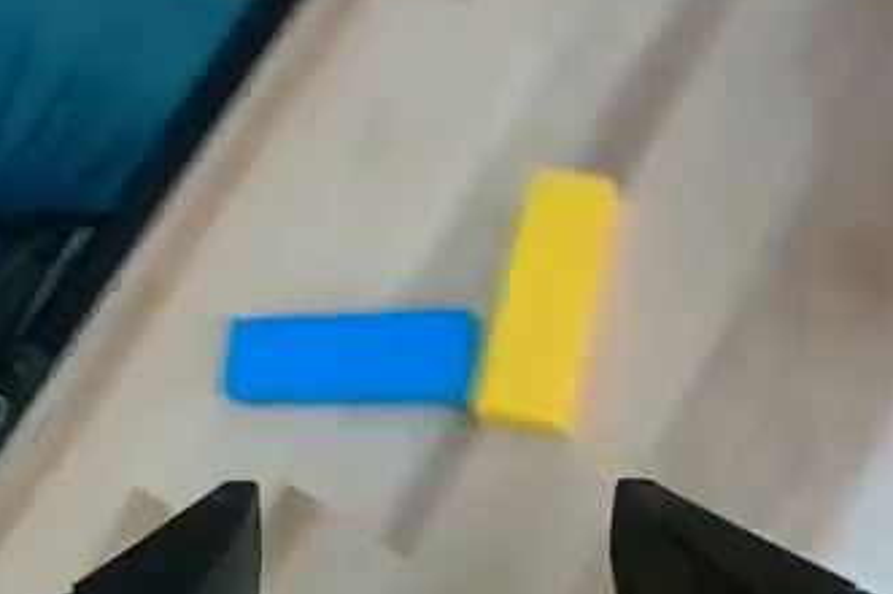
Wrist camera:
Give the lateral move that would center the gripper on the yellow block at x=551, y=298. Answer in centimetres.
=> right: 4.5cm
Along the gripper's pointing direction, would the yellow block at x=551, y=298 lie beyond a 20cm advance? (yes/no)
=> no
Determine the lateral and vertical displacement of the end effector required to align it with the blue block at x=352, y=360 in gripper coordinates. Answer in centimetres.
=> left: 1.0cm; down: 3.1cm
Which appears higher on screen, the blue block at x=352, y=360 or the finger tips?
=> the blue block at x=352, y=360
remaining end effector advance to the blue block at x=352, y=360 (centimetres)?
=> about 14.3cm
